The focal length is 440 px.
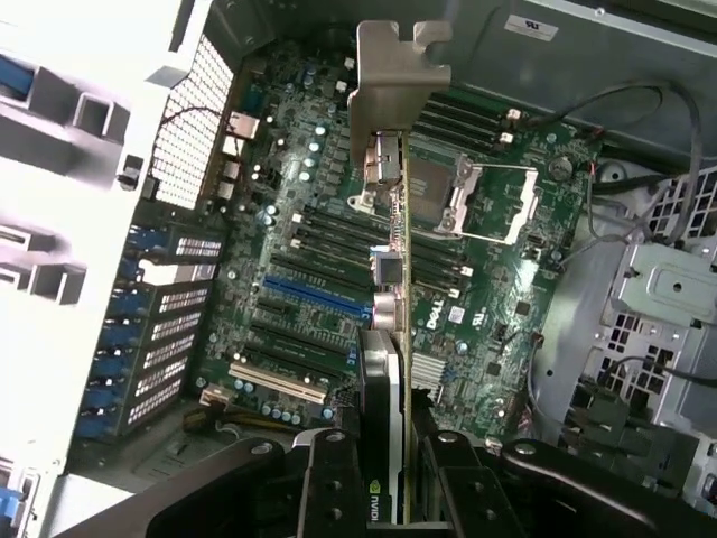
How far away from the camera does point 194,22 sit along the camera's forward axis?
250mm

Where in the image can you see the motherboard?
[304, 202]

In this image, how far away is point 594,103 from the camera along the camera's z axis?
1.099 feet

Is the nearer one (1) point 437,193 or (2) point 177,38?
(2) point 177,38

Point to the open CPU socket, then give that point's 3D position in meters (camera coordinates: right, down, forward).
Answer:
[482,202], at (0.108, -0.062, 0.380)

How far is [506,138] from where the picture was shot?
359mm

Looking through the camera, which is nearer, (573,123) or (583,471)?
(583,471)

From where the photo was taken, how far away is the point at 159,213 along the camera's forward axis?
29.3cm

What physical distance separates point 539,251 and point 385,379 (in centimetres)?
29.2

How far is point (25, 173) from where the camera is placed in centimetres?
40.7

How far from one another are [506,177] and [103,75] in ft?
1.251

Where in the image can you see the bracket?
(398, 79)

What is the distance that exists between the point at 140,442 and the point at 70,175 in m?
0.261

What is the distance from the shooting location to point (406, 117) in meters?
0.130

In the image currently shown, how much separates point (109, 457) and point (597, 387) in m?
0.332

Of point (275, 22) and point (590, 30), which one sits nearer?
point (590, 30)

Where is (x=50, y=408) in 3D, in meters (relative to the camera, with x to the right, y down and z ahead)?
(-0.170, 0.074, 0.242)

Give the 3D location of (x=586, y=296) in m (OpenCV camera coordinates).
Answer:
(0.206, 0.020, 0.394)

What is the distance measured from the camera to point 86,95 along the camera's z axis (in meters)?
0.361

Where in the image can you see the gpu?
(389, 281)

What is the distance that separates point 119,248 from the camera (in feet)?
0.785
